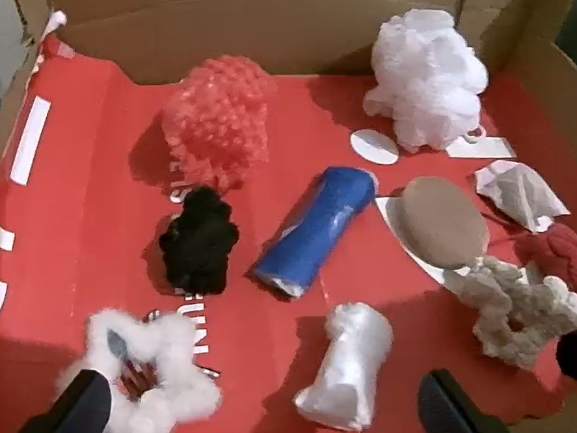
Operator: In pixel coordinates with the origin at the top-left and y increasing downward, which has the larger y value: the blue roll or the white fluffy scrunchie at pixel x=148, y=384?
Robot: The white fluffy scrunchie
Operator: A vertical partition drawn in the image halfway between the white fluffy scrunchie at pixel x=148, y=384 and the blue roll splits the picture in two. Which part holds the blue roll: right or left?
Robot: Right
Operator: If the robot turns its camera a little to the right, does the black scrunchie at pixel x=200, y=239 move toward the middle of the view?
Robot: No
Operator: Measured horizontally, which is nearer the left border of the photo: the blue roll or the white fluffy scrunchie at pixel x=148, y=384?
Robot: The white fluffy scrunchie
